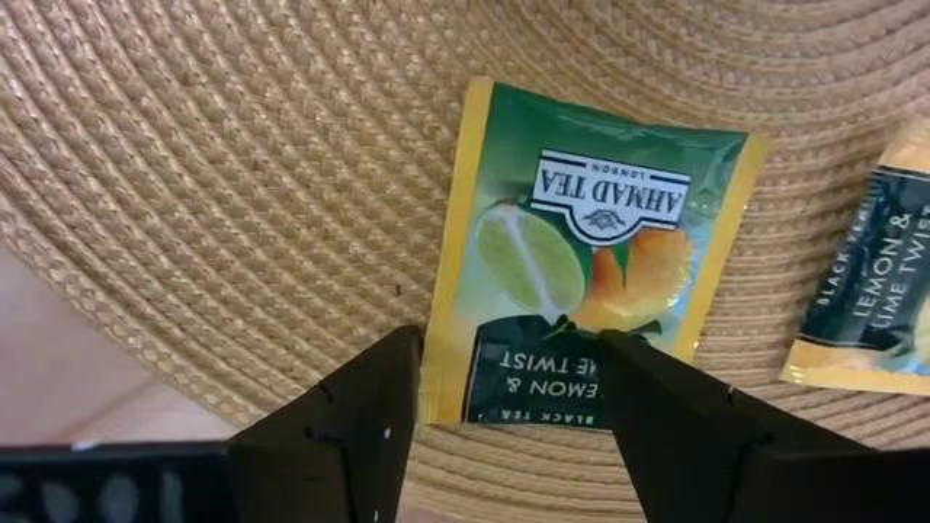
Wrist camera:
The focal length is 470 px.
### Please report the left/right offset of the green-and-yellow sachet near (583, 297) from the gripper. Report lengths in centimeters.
right: 1.5 cm

